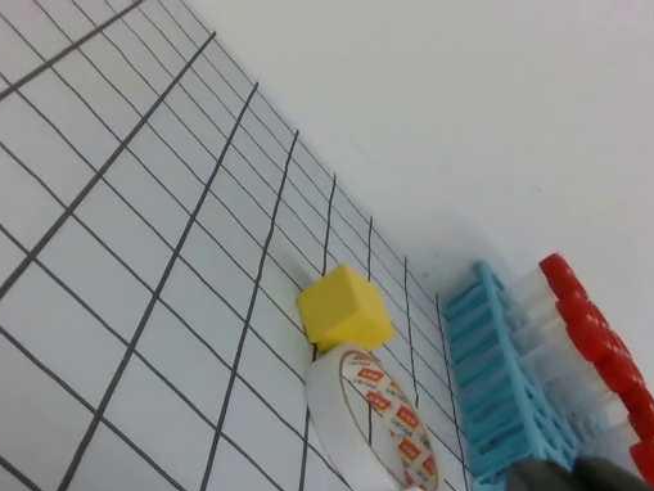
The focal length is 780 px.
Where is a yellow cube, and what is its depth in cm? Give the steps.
Position in the image: (342, 309)
Edge pixels: (306, 332), (379, 295)
Apparent span = sqrt((379 - 306)^2 + (332 - 295)^2) = 82 px
True span: about 4.7 cm
Distance = focal length * true span / apparent span = 780 * 4.7 / 82 = 44.7 cm
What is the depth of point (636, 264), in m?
0.686
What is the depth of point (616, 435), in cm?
55.0
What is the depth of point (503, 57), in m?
0.602
